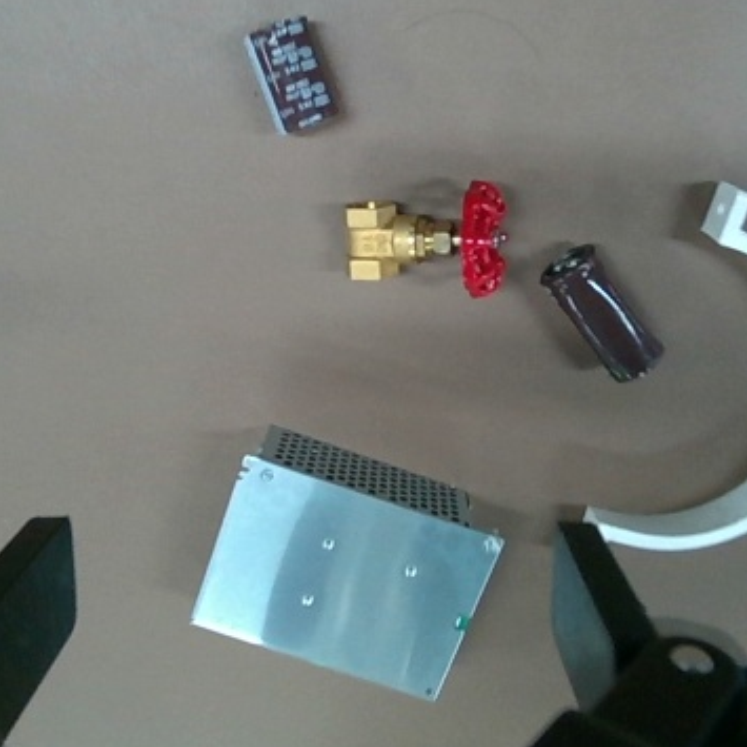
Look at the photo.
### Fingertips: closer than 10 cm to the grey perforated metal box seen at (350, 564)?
Nope.

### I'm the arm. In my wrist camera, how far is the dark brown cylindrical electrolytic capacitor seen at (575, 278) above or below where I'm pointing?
3.4 cm up in the wrist view.

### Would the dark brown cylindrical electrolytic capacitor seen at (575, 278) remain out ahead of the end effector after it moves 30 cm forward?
Nope.

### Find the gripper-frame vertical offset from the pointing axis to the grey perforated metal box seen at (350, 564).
Move 10.5 cm down.

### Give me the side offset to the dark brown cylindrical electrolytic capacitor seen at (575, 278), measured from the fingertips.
Probably 10.6 cm right.

